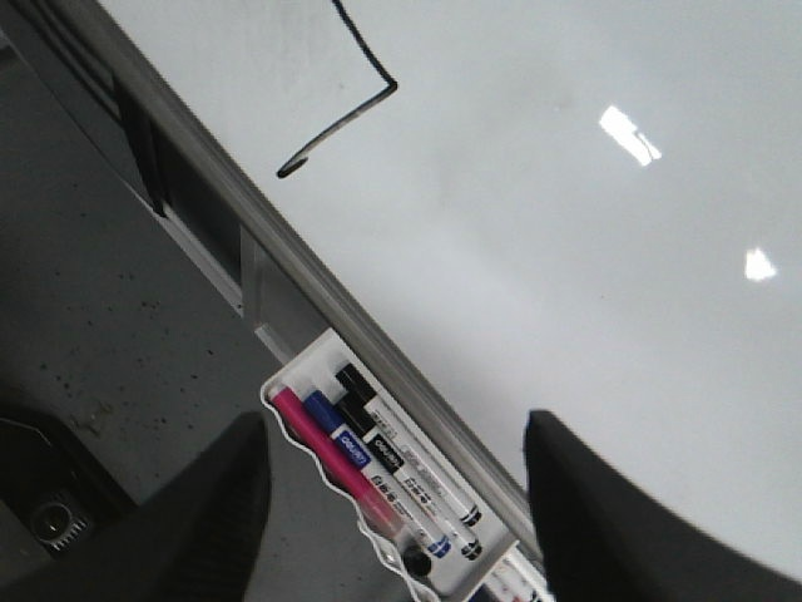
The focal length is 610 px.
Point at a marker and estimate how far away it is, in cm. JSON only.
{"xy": [427, 533], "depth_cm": 42.5}
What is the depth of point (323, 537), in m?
1.05
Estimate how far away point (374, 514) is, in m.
0.43
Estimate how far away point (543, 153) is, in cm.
24.9
